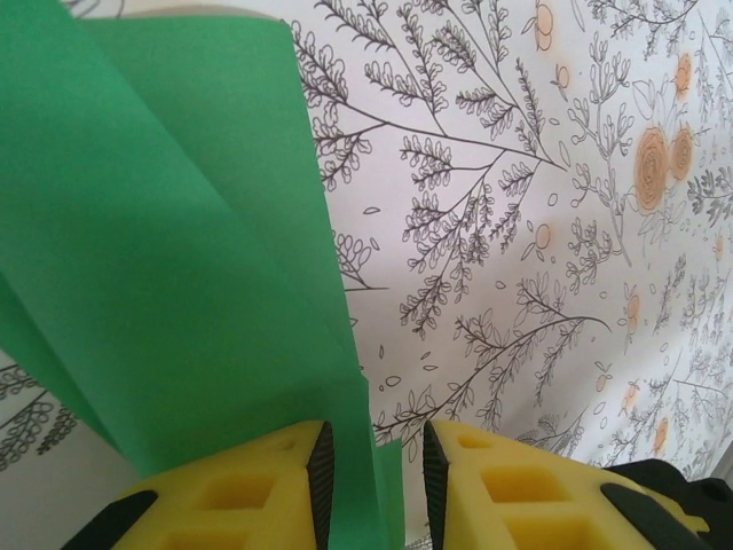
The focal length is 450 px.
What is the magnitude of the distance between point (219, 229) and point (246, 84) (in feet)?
0.09

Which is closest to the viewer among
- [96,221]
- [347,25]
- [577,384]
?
[96,221]

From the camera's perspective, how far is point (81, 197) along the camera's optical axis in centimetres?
6.8

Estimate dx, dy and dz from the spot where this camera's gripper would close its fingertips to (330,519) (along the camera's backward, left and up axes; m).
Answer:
(-0.007, 0.011, -0.021)

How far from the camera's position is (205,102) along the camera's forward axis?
79mm

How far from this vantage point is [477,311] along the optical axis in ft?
0.45

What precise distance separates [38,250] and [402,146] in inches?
3.08

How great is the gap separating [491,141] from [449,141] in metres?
0.02

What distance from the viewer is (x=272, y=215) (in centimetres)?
9.0

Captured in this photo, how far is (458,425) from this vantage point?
3.36 inches

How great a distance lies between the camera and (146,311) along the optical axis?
0.08 meters

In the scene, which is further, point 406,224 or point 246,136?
point 406,224

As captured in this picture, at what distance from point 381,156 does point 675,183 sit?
202 mm

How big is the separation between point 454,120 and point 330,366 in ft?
0.24

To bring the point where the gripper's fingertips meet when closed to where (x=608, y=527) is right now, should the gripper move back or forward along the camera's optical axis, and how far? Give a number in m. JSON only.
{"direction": "back", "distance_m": 0.039}

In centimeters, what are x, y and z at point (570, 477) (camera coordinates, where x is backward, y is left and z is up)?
(-6.5, -3.0, -3.0)

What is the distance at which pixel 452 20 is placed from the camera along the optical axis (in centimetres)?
11.6

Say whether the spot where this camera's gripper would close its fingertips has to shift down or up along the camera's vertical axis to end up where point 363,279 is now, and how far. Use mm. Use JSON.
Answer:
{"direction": "up", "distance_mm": 34}

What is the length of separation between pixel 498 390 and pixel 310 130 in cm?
10.6

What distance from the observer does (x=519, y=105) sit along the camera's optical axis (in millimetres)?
139

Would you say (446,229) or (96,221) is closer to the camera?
(96,221)

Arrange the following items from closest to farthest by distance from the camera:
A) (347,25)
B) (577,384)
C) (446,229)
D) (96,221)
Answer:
(96,221) < (347,25) < (446,229) < (577,384)

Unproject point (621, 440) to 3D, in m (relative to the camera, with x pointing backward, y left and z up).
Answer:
(-0.227, -0.129, -0.085)

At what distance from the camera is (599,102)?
0.560 ft

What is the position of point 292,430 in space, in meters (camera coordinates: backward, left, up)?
(-0.084, 0.015, -0.029)

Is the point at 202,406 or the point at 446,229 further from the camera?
the point at 446,229

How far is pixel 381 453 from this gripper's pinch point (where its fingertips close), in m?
0.03
